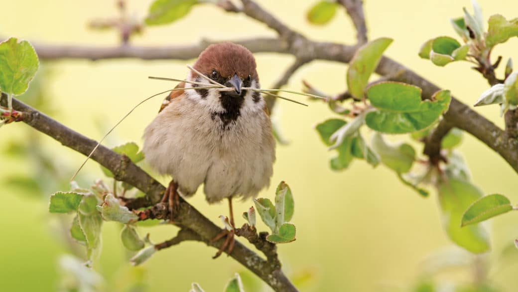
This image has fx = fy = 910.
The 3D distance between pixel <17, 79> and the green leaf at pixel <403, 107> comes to 18.3 centimeters.
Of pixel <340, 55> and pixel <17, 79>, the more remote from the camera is pixel <340, 55>.
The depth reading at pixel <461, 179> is 50.2 centimeters.
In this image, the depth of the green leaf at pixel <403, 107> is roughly 44.1 centimeters.
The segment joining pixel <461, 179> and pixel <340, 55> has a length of 9.7 centimeters.
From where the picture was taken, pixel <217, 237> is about 45.8 centimeters away.
